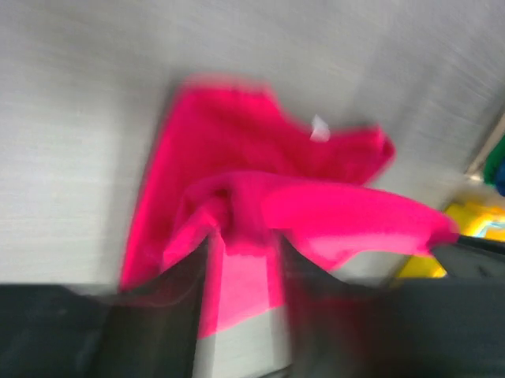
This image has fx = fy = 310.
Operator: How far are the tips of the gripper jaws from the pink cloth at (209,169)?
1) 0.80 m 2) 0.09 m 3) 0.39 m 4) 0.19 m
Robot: 2) 0.09 m
